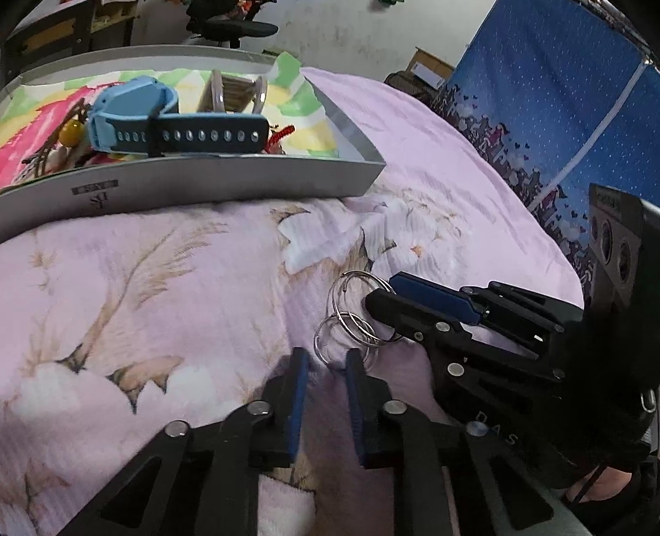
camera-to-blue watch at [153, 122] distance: 8 centimeters
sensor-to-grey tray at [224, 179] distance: 12 centimeters
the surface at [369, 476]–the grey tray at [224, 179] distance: 15 centimeters
